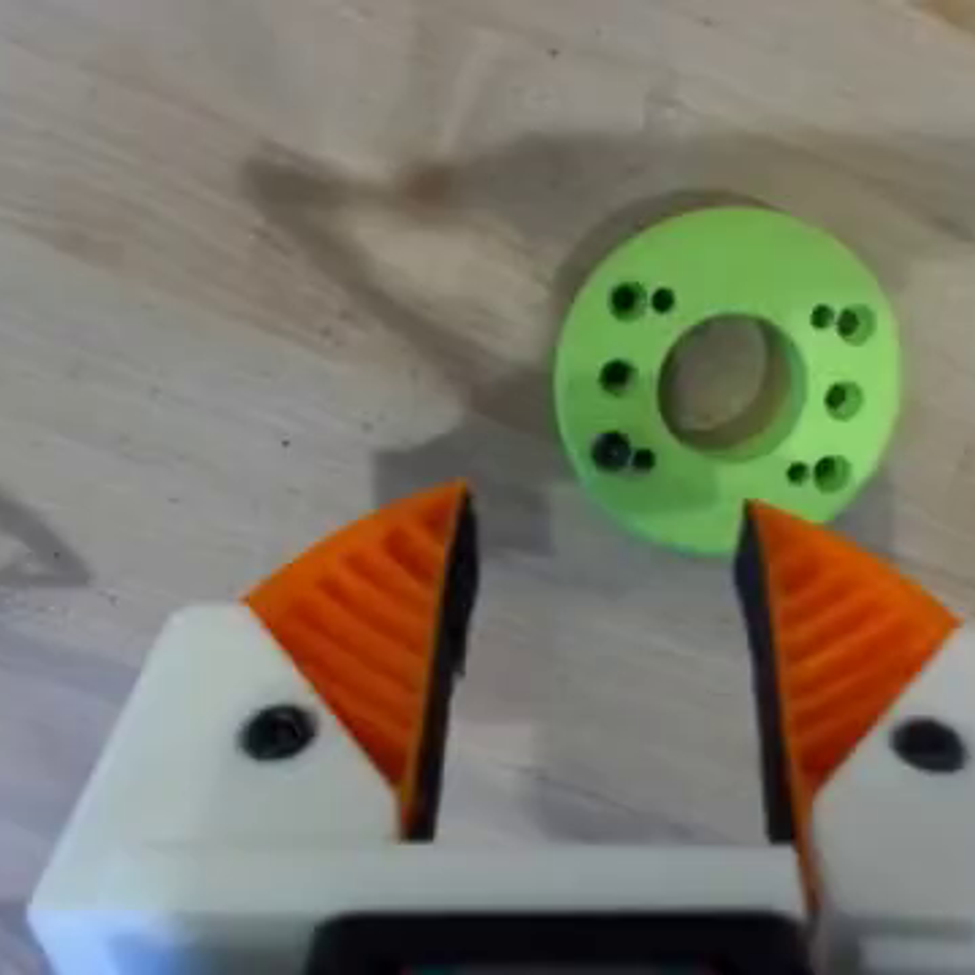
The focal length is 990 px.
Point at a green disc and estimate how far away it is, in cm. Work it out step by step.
Pixel: (732, 261)
Endpoints: (561, 431), (893, 321)
Span in pixels = √((893 - 561)² + (431 - 321)²) = 350 px
Actual span ≈ 8.8 cm
Distance from the camera = focal length · actual span / span in pixels = 990 · 8.8 / 350 = 24.9 cm
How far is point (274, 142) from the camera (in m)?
0.252
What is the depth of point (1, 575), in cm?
26.8
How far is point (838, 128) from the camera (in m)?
0.260
